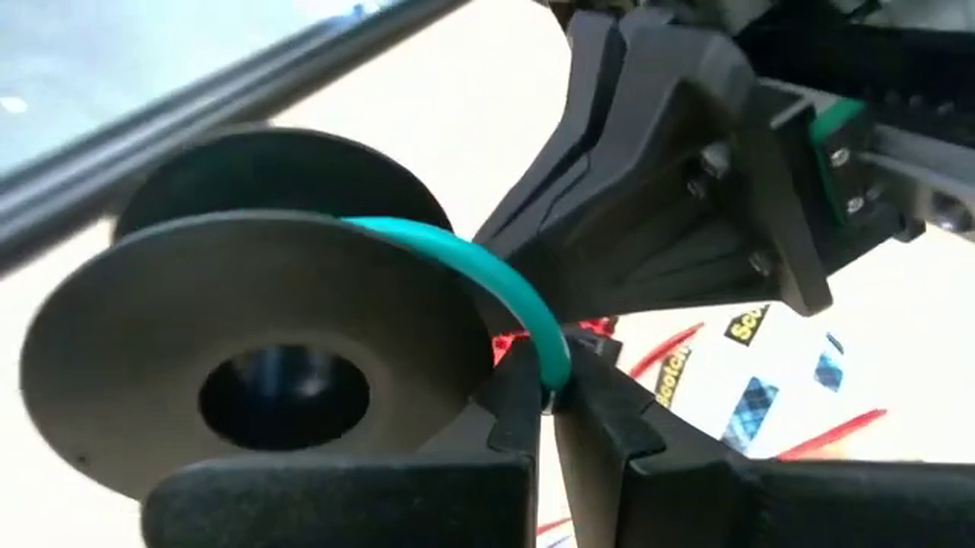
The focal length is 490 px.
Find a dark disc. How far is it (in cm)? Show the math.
Position in the image: (249, 311)
Edges: (22, 382), (471, 304)
Size in the image = sqrt((471 - 22)^2 + (382 - 304)^2) = 456 px
True size ≈ 6.8 cm
Depth = focal length * true size / size in the image = 490 * 6.8 / 456 = 7.3 cm
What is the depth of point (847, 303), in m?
0.32
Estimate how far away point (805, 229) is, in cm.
7.8
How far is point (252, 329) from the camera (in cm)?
7.7
